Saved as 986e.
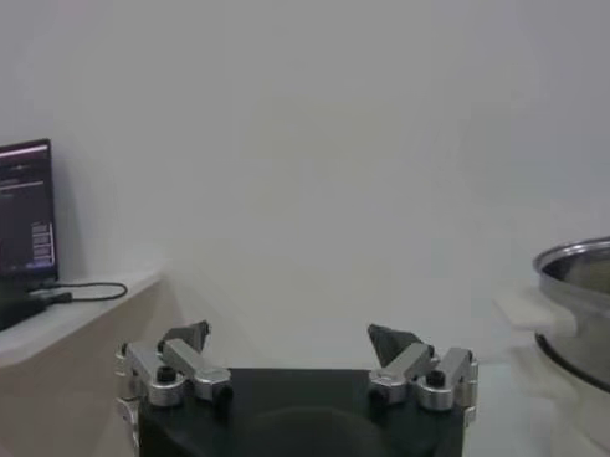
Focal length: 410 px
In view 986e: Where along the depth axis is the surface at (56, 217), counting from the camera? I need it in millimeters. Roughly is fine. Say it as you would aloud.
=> Seven hundred six millimetres
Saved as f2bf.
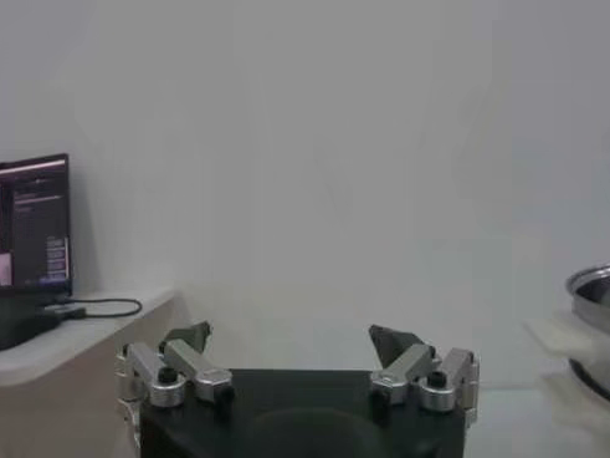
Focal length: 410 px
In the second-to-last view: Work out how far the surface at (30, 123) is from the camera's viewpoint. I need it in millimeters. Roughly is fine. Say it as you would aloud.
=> Six hundred ninety-four millimetres
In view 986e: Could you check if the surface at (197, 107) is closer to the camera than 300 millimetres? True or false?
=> False
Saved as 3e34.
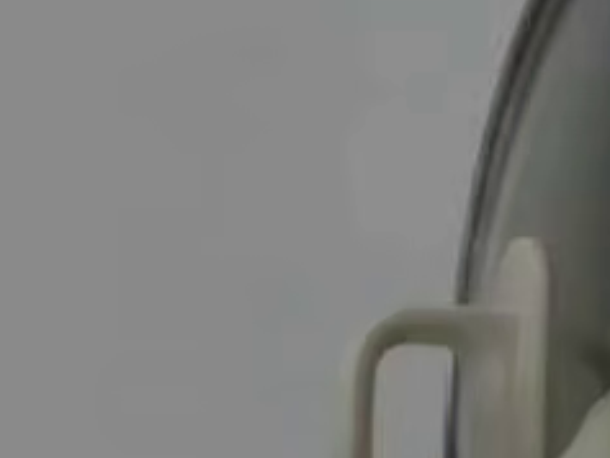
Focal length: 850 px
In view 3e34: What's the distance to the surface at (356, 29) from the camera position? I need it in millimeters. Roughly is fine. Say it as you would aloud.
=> Five hundred seven millimetres
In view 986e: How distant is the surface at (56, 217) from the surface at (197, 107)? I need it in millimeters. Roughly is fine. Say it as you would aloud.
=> Three hundred twenty-six millimetres
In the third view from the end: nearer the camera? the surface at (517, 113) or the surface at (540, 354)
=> The surface at (540, 354)
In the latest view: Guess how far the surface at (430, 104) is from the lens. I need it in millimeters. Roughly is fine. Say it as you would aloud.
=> Five hundred two millimetres
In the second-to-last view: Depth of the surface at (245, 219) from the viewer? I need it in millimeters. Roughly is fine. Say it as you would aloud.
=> Six hundred eighty millimetres
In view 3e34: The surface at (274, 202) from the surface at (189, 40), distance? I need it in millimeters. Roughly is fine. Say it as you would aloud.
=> One hundred seven millimetres
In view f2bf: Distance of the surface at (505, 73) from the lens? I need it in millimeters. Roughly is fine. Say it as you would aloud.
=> Six hundred thirty-eight millimetres
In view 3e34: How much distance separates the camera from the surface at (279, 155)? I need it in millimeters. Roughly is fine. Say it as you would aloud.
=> Four hundred ninety-one millimetres
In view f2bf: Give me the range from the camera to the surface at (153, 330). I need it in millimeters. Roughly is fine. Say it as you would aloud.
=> Seven hundred millimetres
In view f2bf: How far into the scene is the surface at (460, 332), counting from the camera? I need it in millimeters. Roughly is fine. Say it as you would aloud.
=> Six hundred sixty millimetres
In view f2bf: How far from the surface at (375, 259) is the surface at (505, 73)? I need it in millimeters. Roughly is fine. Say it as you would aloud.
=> Three hundred forty-three millimetres
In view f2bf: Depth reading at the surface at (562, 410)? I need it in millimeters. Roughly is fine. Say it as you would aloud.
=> Three hundred sixty-four millimetres
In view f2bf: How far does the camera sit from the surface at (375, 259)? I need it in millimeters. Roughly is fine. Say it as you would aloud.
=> Six hundred sixty-six millimetres
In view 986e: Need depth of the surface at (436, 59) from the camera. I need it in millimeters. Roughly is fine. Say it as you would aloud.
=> Six hundred forty-eight millimetres
